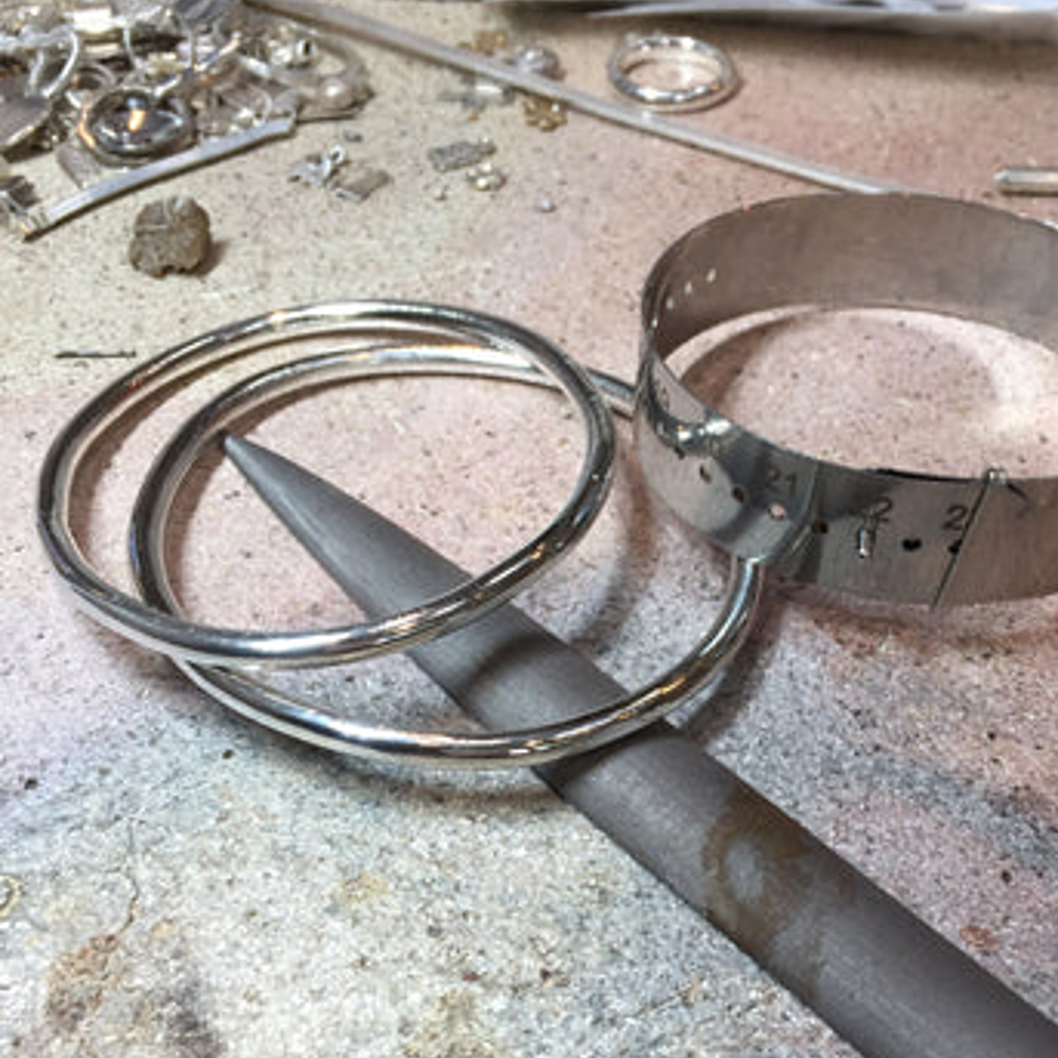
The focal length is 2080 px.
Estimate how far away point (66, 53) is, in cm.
33.0
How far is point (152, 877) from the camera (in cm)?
22.8
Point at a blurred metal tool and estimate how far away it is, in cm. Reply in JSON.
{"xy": [547, 87], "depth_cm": 33.3}
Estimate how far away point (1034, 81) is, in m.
0.350
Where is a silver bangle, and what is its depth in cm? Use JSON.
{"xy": [377, 735], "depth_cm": 22.9}
